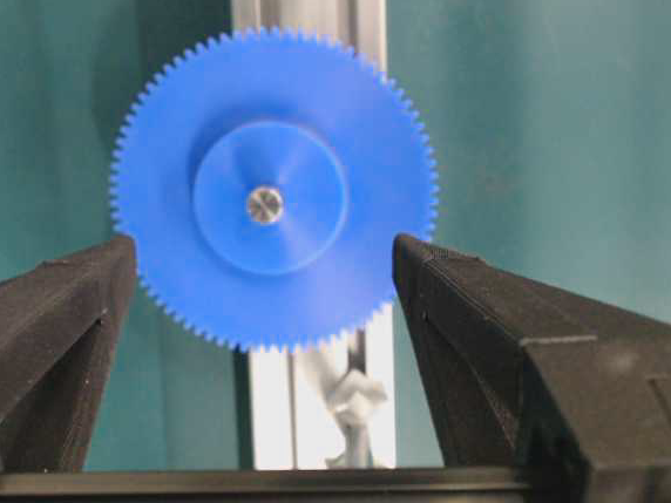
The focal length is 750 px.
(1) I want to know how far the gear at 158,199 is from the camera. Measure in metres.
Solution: 0.28 m
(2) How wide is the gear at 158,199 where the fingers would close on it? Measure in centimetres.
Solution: 12 cm
